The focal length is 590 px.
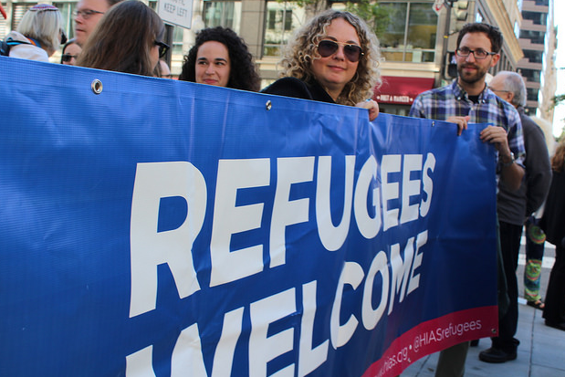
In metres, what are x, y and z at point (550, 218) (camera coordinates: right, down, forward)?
(2.45, 0.28, 5.39)

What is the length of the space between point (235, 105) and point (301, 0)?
19.9 metres

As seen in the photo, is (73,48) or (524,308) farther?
(524,308)

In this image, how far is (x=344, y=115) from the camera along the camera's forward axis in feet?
6.73

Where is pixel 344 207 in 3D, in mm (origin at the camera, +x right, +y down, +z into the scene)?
(211, 65, 2003)

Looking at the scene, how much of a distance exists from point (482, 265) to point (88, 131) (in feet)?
8.45

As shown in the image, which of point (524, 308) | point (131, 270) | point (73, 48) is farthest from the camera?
point (524, 308)

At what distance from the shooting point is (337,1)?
71.7 ft

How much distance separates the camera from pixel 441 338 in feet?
9.70

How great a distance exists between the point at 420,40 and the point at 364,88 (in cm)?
2001

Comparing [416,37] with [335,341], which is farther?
[416,37]

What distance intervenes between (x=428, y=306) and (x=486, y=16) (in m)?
26.6

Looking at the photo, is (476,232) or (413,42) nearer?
(476,232)

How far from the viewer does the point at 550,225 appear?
5364 millimetres

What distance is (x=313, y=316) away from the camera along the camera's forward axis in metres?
1.85

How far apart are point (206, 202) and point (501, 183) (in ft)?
10.5

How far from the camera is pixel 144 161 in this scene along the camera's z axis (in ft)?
3.82

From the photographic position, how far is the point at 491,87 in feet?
16.4

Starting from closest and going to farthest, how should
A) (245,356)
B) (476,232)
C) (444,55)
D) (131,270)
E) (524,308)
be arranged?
(131,270)
(245,356)
(476,232)
(524,308)
(444,55)

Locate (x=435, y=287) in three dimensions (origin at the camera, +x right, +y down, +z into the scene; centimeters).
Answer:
(77, 49, 294)

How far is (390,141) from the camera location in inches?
94.7

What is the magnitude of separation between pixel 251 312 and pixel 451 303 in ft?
5.83

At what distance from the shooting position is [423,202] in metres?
2.74
